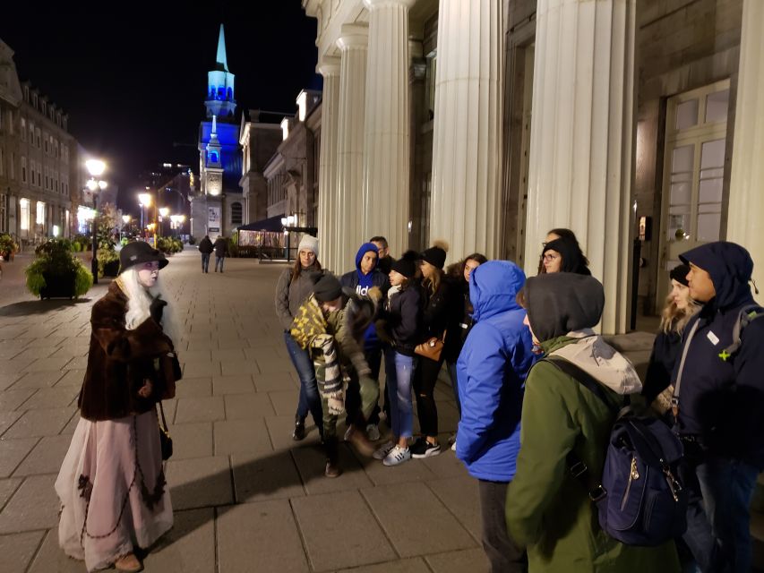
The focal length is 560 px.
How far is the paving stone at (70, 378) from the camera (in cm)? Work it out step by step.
Edge pixels: (55, 383), (81, 383)
Actual size ≈ 32.3 cm
Size in pixels = 81 − 55 = 26 px
Depth = focal length × actual size / size in pixels = 560 × 32.3 / 26 = 695.7 cm
